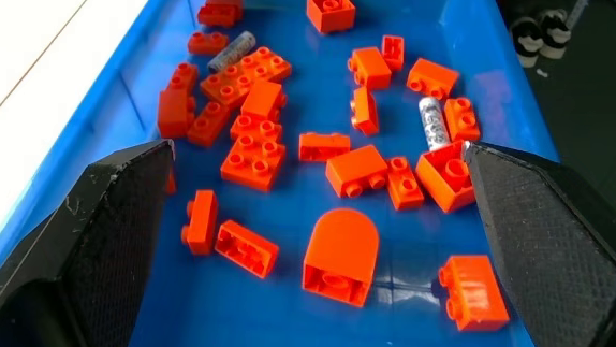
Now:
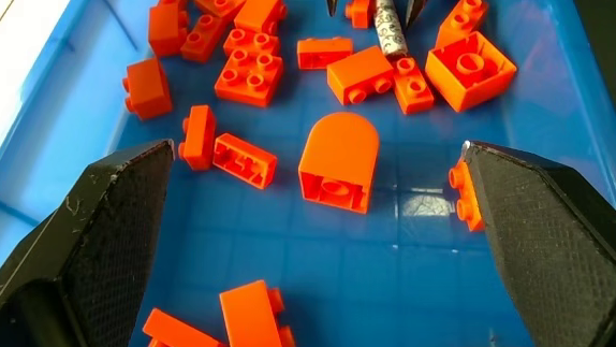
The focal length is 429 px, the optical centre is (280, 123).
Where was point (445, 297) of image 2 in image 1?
out of view
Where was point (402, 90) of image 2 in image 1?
[396, 188]
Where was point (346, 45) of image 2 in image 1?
[344, 142]
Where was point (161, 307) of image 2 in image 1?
out of view
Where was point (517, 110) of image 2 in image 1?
hidden
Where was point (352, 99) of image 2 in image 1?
[349, 193]
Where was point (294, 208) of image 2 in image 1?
[293, 299]
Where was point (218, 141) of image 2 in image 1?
[222, 227]
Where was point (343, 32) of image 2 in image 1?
[341, 129]
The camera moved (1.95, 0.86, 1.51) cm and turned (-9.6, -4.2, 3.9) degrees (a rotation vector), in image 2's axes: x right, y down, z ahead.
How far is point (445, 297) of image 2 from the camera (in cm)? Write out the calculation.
Same point in image 1: out of view, so can't triangulate
Depth by eye ≈ 17.1 cm
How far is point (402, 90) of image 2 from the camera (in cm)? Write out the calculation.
Same point in image 1: (396, 188)
Lens distortion: small
Without the rotation = (396, 188) rotated by (9.6, 4.2, -3.9) degrees = (431, 107)
Disparity in x = 431 - 402 = 29 px
Pixels from centre = 431 - 280 = 151 px
Depth = (focal length · move right - pixels from centre · move ahead) / disparity = (429 · 1.95 - 151 · 1.51) / 29 = (836.55 - 228.01) / 29 = 608.54 / 29 = 21.0 cm
